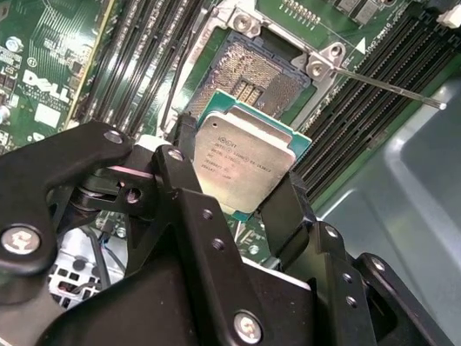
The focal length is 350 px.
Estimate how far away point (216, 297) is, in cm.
6.5
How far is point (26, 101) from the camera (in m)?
0.20
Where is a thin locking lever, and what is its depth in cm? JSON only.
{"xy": [388, 89], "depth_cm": 14.1}
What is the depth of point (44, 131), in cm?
21.1
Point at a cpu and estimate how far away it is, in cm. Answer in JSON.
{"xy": [243, 156], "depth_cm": 14.5}
